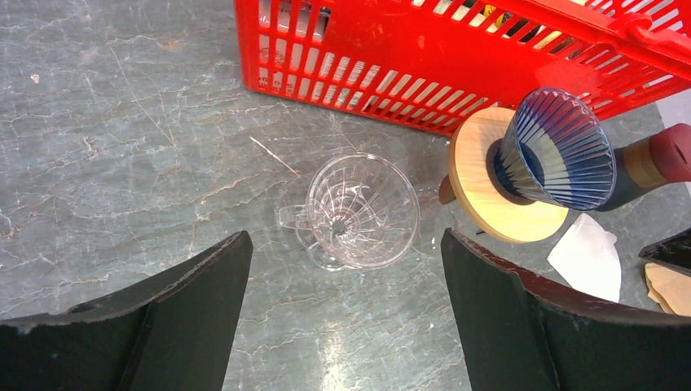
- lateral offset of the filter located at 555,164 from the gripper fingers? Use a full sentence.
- The left/right gap between the gripper fingers and the filter located at 555,164 measures 175 mm right.
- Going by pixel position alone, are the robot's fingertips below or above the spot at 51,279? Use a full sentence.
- The robot's fingertips appear above the spot at 51,279 in the 2D image.
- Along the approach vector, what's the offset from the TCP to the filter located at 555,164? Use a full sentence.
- Projected onto the approach axis, the distance from the fingertips to the filter located at 555,164 comes to 128 mm.
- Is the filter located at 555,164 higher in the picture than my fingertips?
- Yes.
